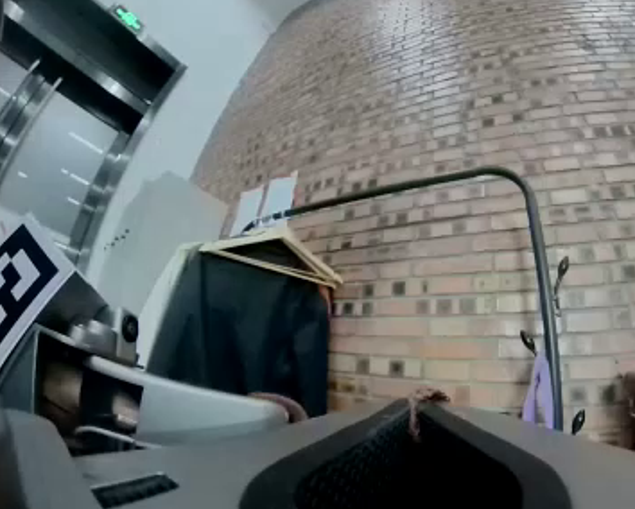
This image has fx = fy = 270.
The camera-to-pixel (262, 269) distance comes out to 87.5 centimeters.
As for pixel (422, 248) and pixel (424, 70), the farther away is pixel (424, 70).
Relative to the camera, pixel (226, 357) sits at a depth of 75.8 centimeters.
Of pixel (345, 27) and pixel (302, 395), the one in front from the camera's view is pixel (302, 395).
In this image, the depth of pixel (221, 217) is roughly 166.5 centimeters.
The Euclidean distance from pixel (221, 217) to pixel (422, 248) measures 125.3 centimeters.
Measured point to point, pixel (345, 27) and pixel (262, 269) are 214.7 centimeters apart.
